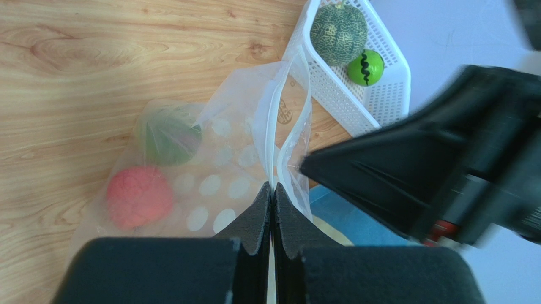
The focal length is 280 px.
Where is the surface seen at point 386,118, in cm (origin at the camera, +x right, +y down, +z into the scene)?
(26.9, -8.7, 65.5)

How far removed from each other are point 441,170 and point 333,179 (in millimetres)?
62

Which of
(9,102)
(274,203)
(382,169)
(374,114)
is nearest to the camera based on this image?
(274,203)

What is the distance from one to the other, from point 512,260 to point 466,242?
0.708 meters

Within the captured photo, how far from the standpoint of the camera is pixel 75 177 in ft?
0.959

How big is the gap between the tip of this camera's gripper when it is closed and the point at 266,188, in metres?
0.016

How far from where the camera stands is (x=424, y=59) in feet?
2.263

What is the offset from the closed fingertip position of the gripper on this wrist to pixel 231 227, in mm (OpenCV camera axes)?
(-13, 4, -63)

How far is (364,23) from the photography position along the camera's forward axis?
1.704 ft

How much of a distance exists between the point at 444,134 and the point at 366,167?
0.150 feet

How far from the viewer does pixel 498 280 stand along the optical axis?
66.9cm

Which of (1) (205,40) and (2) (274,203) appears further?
(1) (205,40)

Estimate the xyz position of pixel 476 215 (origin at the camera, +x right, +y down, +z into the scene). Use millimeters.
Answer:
(103, 31, 138)

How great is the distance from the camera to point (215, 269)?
0.031 m

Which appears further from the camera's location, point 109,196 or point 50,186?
point 109,196

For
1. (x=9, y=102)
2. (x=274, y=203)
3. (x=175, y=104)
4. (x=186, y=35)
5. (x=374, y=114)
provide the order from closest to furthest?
(x=274, y=203)
(x=9, y=102)
(x=175, y=104)
(x=186, y=35)
(x=374, y=114)

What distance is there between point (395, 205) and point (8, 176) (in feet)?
1.113

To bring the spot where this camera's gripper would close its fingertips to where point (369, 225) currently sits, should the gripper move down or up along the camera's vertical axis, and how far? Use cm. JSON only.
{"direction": "down", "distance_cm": 8.4}

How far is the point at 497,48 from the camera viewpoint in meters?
0.589

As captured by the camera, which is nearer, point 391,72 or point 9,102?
point 9,102

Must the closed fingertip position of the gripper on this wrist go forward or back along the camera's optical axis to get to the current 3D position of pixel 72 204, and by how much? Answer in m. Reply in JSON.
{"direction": "forward", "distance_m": 0.138}

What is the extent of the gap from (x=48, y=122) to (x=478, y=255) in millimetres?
902

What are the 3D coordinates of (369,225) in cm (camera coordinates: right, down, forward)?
(13.9, 10.3, 39.8)

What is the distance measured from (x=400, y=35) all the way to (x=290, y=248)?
2.602 feet

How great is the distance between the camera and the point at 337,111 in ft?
1.895

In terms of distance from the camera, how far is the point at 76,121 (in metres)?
0.300

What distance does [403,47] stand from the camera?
2.342 ft
